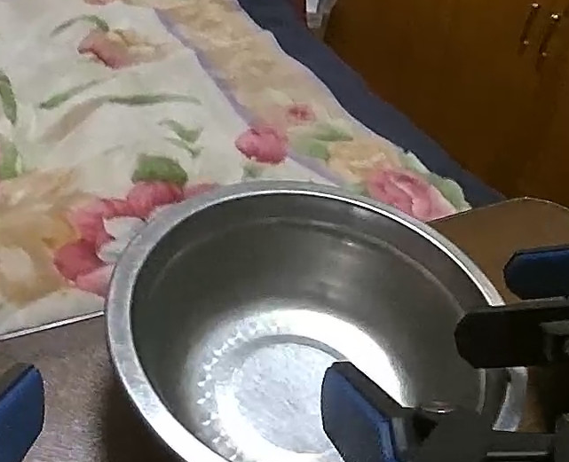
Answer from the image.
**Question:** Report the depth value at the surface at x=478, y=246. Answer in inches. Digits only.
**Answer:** 12.3

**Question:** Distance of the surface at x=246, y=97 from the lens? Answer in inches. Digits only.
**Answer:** 36.7

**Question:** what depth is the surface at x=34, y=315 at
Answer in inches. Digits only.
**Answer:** 22.2

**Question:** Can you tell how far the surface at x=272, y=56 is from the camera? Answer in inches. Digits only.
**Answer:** 41.1

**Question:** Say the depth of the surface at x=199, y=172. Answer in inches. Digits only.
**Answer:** 30.5

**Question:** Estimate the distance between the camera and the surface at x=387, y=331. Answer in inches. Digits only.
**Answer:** 9.3

